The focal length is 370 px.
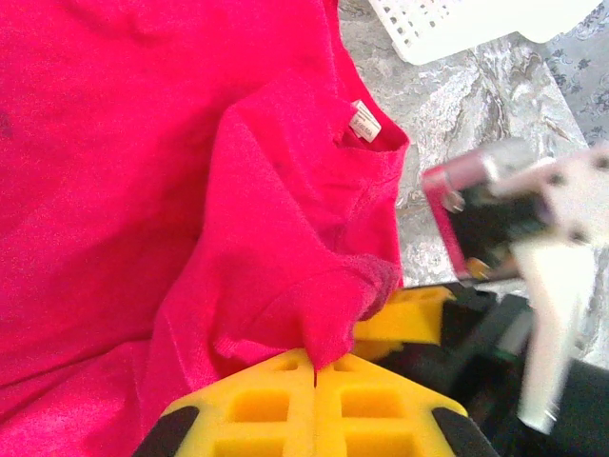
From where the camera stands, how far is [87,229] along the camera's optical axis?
0.171 metres

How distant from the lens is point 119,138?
18.4 cm

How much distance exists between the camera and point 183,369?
0.137 m

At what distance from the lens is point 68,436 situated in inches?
5.79

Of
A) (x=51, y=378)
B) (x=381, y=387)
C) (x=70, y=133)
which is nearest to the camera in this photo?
(x=381, y=387)

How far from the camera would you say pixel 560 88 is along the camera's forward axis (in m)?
0.501

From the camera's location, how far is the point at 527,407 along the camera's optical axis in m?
0.104

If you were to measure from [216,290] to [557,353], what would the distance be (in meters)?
0.107

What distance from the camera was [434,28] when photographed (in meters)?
0.264

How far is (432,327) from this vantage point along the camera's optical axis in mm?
162

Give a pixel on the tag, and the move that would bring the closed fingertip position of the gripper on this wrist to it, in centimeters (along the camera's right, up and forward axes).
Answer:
(364, 121), offset (3.5, 10.6, 15.3)

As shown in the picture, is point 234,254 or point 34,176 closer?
point 234,254

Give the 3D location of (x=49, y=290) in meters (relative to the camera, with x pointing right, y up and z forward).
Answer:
(-0.114, -0.027, 0.161)

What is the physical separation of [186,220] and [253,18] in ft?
0.429

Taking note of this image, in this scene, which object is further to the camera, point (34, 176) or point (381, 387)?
point (34, 176)

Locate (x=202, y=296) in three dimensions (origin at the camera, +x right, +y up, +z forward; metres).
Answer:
(-0.040, -0.025, 0.138)

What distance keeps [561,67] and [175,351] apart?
0.580 metres

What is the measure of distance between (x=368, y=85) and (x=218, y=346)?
0.234 metres
